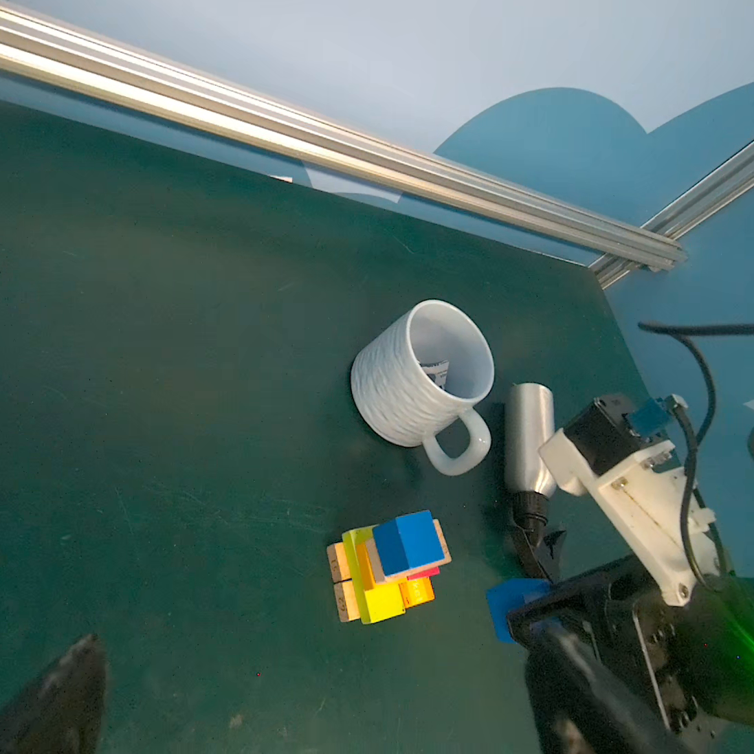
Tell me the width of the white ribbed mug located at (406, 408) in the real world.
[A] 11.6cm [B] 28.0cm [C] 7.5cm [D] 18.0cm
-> A
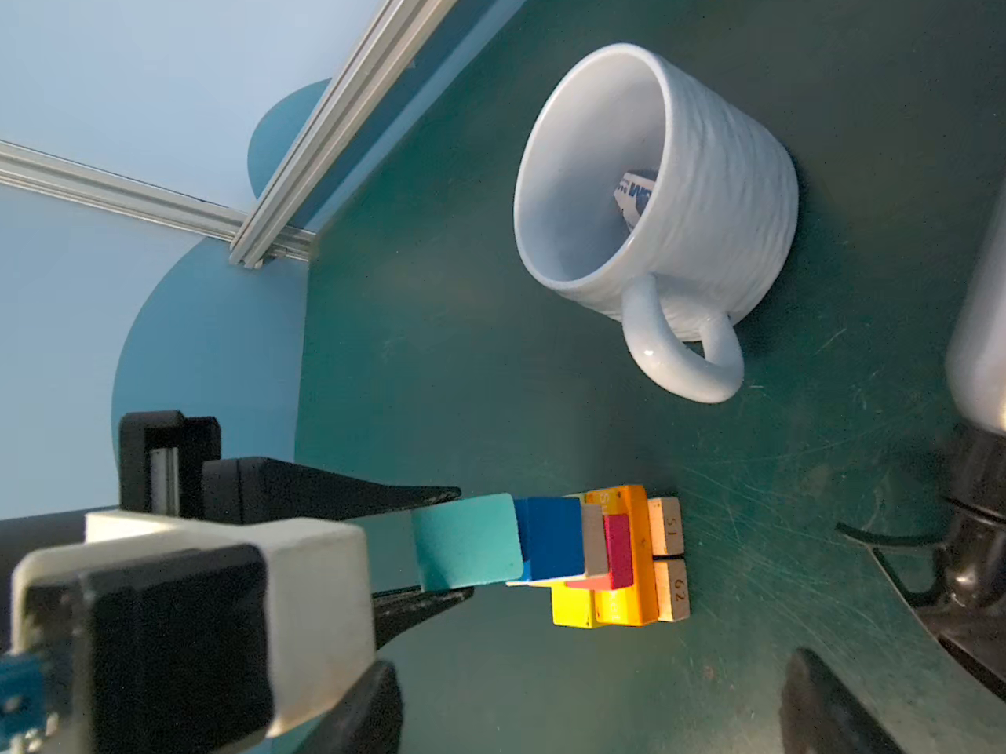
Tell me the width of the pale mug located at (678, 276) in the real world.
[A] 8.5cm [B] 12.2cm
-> B
